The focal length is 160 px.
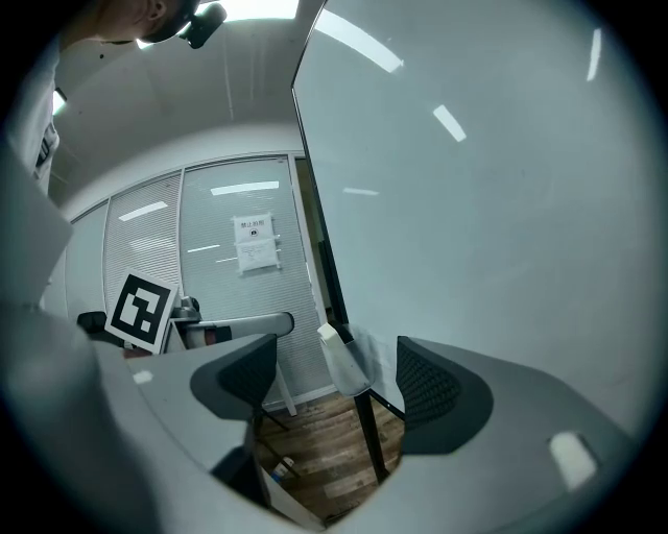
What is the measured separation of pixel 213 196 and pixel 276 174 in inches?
23.77

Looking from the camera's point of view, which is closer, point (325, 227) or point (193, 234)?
point (325, 227)

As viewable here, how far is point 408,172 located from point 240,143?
1891 mm

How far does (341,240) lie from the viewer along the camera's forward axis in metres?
0.265

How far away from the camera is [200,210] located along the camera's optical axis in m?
1.072

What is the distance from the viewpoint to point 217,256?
108.7 centimetres

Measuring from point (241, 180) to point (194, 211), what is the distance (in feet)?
1.620

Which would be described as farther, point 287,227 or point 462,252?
point 287,227

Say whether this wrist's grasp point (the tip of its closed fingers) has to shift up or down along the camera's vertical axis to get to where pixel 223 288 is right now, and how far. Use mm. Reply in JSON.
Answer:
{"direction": "down", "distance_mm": 133}

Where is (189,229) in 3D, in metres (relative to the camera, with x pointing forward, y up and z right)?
(1.026, 0.289, -1.213)

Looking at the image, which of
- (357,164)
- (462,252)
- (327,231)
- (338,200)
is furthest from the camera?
(327,231)

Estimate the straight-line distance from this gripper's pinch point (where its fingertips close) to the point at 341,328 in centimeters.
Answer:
12.7

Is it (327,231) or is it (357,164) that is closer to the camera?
(357,164)

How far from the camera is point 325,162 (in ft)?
0.865

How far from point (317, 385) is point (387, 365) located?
1382 mm

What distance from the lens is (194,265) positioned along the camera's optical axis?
1.017m

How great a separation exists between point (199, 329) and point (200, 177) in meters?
1.716

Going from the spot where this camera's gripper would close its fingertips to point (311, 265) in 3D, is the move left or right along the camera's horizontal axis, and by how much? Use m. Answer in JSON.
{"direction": "left", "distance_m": 0.191}

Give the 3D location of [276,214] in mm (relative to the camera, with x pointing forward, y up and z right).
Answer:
(1287, 436, -509)

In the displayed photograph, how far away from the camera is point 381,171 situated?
157 mm

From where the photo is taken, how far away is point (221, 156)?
1141 millimetres

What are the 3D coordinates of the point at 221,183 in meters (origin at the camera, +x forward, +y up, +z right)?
(1.151, 0.736, -1.019)

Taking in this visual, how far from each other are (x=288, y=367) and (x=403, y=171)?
145.6 cm

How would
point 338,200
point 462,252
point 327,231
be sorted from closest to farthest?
point 462,252 → point 338,200 → point 327,231

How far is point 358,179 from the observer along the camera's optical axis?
0.195 metres

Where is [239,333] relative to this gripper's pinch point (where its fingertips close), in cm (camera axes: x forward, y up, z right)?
(1.7, -0.9, -7.9)

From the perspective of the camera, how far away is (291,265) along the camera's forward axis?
4.200ft
